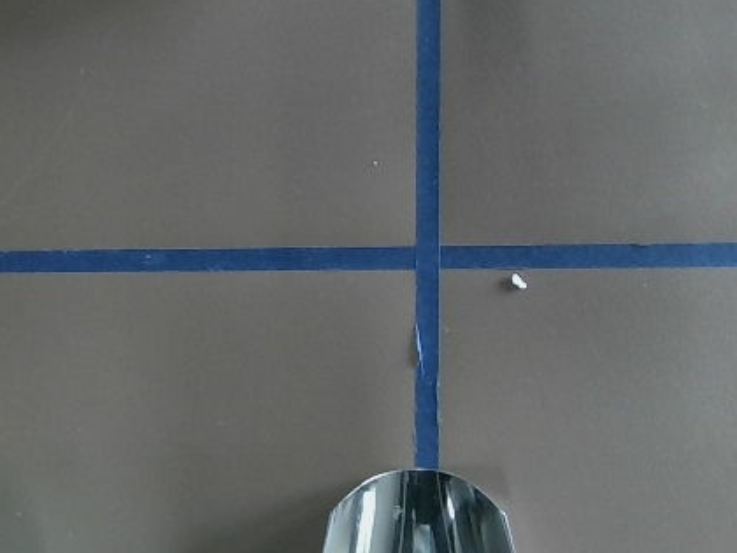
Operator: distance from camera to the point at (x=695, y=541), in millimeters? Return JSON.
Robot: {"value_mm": 326}
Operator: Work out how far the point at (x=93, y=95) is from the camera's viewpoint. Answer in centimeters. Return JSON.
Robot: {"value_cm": 37}
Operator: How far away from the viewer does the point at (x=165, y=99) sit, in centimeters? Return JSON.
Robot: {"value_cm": 37}
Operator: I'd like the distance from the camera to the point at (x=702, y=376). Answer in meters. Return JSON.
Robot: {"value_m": 0.33}
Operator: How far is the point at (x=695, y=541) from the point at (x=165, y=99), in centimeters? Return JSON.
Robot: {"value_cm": 29}
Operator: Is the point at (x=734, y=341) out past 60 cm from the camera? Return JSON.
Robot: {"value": false}
